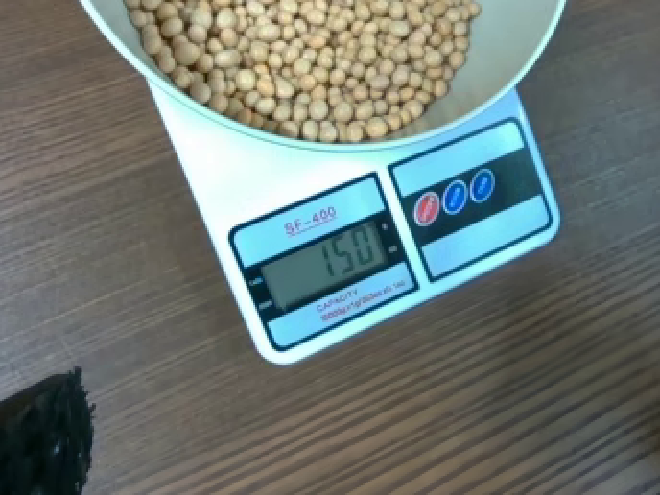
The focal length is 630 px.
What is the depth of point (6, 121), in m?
0.26
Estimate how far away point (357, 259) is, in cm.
26.8
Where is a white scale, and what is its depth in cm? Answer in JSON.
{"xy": [359, 231], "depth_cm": 26.8}
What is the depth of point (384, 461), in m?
0.28
